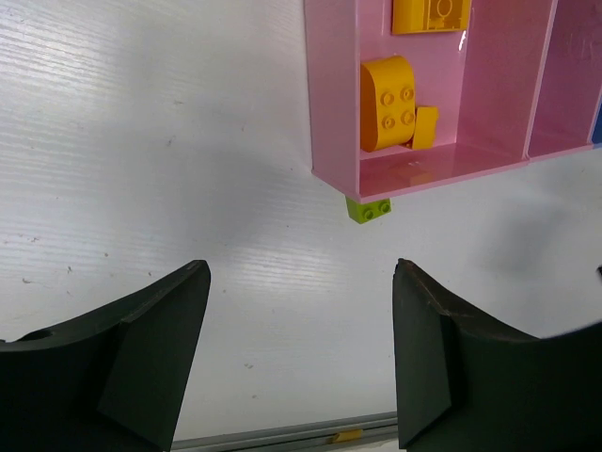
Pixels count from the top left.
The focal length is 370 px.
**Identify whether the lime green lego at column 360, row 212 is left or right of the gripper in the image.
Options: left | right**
right

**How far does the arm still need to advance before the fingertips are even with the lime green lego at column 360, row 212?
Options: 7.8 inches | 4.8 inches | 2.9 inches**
4.8 inches

